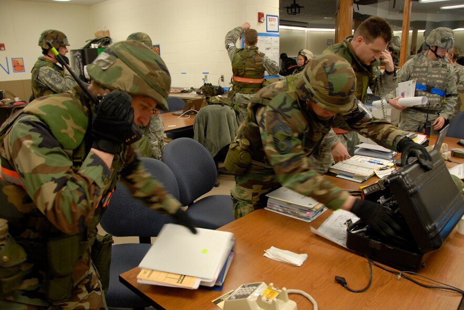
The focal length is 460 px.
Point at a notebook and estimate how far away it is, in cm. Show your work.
Position in the image: (189, 252)
Edges: (145, 255), (230, 249)
Span in pixels = √((230 - 145)² + (255 - 249)²) = 85 px
True span ≈ 31.8 cm
Distance = focal length × true span / span in pixels = 460 × 31.8 / 85 = 172.1 cm
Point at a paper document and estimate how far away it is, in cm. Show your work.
Position in the image: (336, 227)
Edges: (322, 237), (352, 213)
Span in pixels = √((352 - 322)² + (237 - 213)²) = 38 px
True span ≈ 16.5 cm
Distance = focal length × true span / span in pixels = 460 × 16.5 / 38 = 199.7 cm
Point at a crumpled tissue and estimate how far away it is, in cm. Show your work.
Position in the image: (286, 256)
Edges: (265, 251), (306, 259)
Span in pixels = √((306 - 265)² + (259 - 251)²) = 42 px
True span ≈ 16.2 cm
Distance = focal length × true span / span in pixels = 460 × 16.2 / 42 = 177.4 cm
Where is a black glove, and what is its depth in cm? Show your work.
Position in the image: (112, 121)
Edges: (103, 151), (121, 91)
Span in pixels = √((121 - 103)² + (151 - 91)²) = 63 px
True span ≈ 18.9 cm
Distance = focal length × true span / span in pixels = 460 × 18.9 / 63 = 138.0 cm
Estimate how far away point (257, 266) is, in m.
1.762
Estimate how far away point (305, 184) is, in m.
1.820
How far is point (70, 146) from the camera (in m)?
1.426
